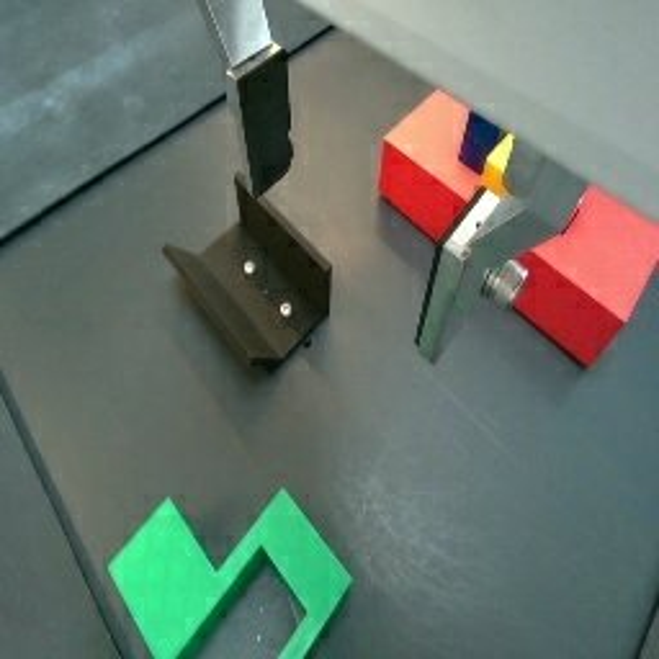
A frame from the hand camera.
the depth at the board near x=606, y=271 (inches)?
12 in
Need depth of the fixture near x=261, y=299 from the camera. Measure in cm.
36 cm
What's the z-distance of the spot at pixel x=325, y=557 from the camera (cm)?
25 cm
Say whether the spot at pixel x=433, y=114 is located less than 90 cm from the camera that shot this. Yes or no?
yes
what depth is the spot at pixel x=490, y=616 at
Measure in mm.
258 mm
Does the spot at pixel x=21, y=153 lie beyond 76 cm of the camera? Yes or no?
no
